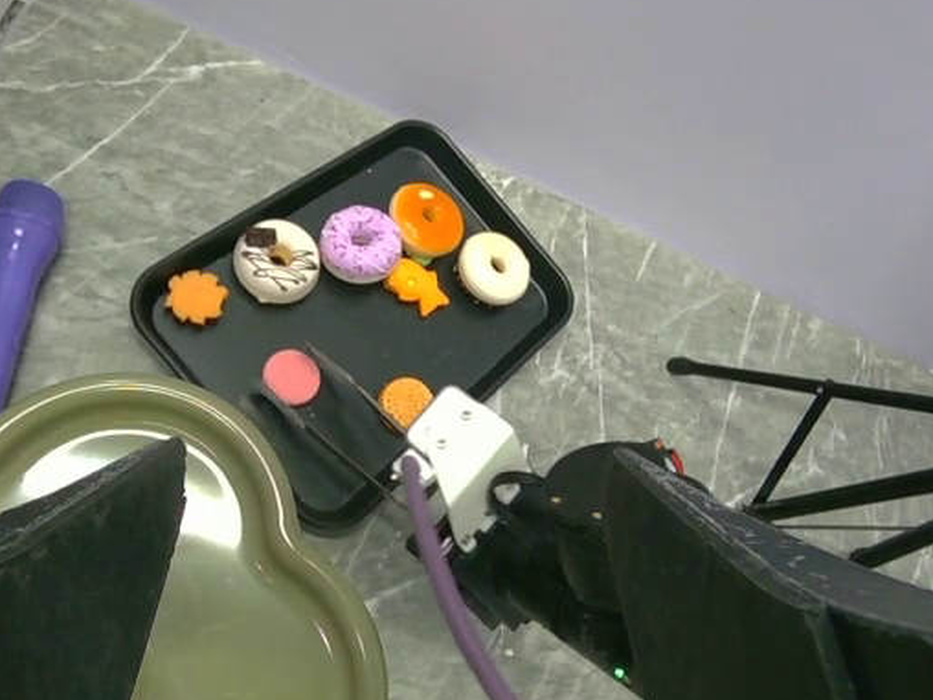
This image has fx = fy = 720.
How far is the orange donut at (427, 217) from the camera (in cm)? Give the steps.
True size ≈ 7.1 cm
Edge pixels: (415, 182), (443, 256)
Size in the image = √((443 - 415)² + (256 - 182)²) = 79 px
Distance from the camera = focal length × true size / size in the image = 720 × 7.1 / 79 = 64.7 cm
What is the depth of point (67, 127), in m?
0.558
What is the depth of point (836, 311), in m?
0.843
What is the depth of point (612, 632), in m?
0.340
